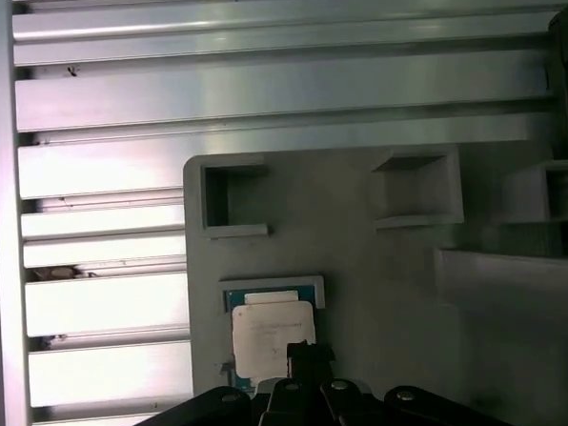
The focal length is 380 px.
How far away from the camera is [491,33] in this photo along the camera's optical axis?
0.749 ft

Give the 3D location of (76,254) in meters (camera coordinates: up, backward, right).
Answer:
(-0.025, -0.219, -0.121)

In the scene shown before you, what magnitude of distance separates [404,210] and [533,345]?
10.9 cm

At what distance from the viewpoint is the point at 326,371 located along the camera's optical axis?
0.438 ft

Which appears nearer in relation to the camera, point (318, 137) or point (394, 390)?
point (394, 390)

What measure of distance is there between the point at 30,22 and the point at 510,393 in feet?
1.17

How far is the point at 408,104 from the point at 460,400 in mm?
176

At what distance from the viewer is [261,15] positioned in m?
0.23

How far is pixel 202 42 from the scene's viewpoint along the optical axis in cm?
22.5

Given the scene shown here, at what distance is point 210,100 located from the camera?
224 mm

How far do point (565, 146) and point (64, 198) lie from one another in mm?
294

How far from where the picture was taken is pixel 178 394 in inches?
8.49

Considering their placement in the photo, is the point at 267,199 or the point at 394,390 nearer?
the point at 394,390

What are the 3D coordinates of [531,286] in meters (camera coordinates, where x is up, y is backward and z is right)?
(-0.027, -0.136, 0.091)

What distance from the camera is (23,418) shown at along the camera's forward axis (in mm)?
214

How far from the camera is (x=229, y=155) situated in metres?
0.18
